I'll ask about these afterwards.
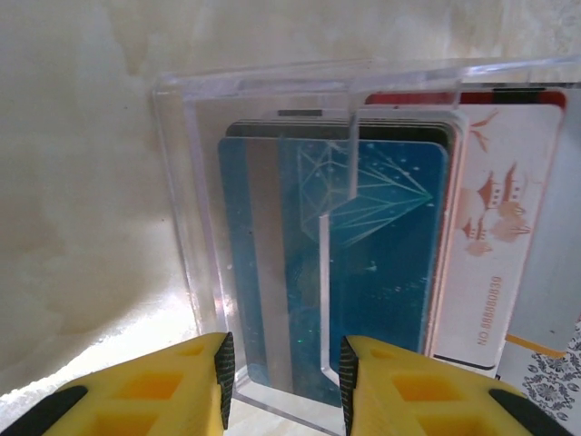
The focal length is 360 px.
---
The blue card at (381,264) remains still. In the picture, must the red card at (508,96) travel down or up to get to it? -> down
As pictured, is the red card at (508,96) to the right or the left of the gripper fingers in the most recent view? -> right
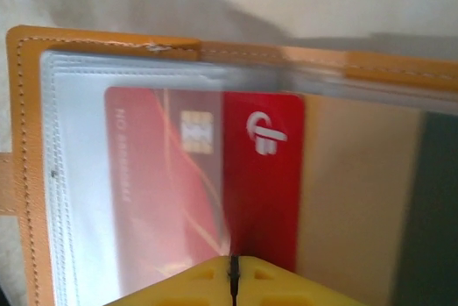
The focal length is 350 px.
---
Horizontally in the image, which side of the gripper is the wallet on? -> right
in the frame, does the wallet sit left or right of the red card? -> right
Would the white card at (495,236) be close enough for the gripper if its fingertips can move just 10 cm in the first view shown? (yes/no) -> Yes
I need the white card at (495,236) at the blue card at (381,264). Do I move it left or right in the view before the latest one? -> left
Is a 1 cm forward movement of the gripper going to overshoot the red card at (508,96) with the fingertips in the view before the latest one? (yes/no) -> No
